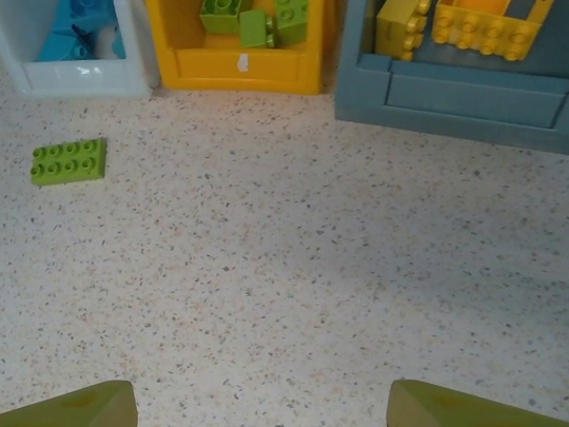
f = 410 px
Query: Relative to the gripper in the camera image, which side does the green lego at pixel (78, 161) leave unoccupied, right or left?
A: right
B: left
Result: A: right
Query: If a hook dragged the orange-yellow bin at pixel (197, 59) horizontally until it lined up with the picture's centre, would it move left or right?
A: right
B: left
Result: A: right
